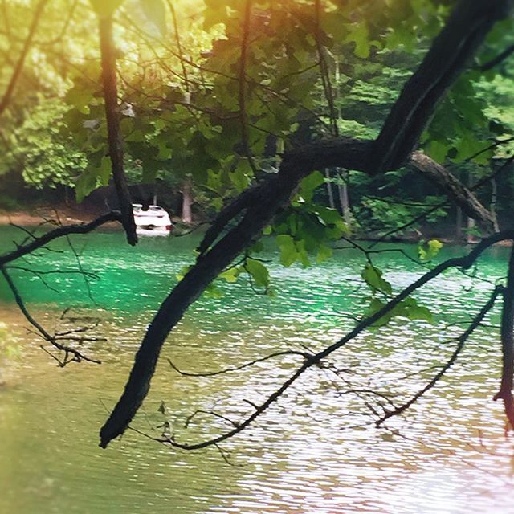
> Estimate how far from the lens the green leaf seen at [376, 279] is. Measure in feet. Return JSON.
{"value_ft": 15.6}
